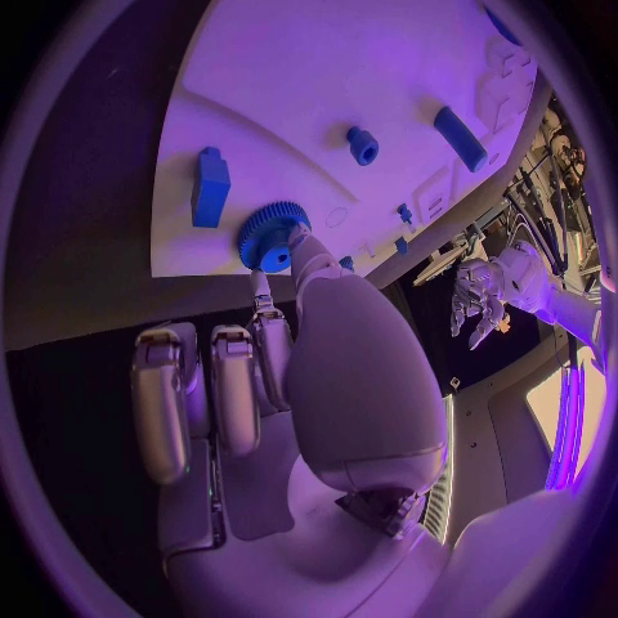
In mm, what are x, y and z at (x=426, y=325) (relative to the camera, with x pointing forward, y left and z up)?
(2277, -1885, -204)

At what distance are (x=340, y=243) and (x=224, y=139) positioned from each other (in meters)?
0.17

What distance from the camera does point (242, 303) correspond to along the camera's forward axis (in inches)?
9.29

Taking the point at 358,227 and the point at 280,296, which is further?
the point at 280,296

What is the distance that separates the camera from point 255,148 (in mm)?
72

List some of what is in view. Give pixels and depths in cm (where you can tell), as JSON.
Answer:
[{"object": "board", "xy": [296, 79]}, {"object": "blue block", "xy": [209, 187], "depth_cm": 5.6}, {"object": "gear", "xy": [272, 236], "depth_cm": 11.9}]

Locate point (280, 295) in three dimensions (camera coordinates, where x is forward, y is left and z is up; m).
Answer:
(0.271, 0.038, 0.016)

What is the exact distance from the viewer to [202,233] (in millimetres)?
103

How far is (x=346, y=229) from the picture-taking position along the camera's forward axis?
18.2 cm

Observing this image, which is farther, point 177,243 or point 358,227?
point 358,227

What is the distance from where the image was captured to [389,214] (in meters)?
0.19

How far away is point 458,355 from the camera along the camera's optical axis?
6.624ft

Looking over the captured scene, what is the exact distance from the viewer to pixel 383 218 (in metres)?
0.19

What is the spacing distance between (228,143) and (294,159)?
3.9 centimetres

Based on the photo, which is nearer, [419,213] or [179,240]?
[179,240]

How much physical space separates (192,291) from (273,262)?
0.10 m

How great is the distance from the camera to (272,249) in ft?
0.39

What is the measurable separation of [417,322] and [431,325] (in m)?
0.24
